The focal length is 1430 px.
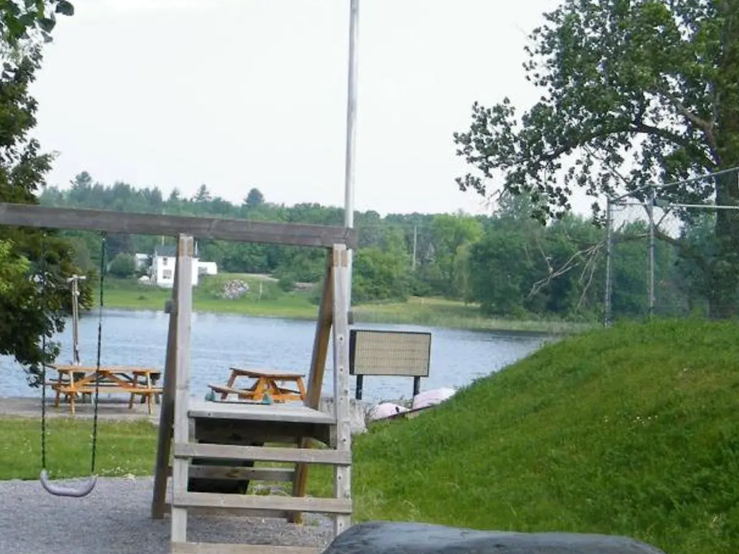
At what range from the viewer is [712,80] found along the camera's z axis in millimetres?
24269

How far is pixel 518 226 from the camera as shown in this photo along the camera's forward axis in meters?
30.4

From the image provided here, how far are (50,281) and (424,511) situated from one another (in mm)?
20021

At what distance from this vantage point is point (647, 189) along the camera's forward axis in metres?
26.1

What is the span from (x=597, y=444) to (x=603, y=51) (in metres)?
15.4

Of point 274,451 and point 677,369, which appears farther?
point 677,369

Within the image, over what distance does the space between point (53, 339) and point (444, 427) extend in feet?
67.8

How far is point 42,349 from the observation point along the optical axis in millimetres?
31045

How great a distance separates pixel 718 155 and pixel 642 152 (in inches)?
68.9

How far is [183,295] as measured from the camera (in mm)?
10159

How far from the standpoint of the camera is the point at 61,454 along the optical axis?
1518cm

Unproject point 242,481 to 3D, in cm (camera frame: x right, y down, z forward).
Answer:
(-95, 154, 1065)

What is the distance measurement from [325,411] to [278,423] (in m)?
0.53

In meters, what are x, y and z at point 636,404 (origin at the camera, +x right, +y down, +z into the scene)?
(2.11, 1.03, 11.62)

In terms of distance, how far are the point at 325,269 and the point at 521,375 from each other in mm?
5813

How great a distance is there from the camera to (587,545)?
5711 millimetres

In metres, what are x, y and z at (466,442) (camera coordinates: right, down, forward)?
(0.90, 1.55, 13.41)

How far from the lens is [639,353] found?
44.5 ft

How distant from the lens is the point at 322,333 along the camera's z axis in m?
10.7
